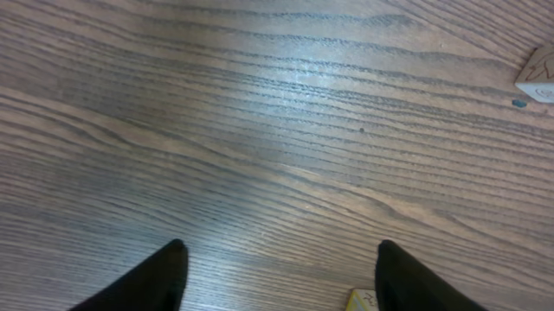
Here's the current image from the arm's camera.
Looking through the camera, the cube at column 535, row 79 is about 19.5 cm away.
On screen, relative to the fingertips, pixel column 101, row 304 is lower.
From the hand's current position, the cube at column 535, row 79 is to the right.
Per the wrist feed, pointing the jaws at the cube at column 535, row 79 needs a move up.
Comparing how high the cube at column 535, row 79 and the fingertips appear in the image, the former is higher.
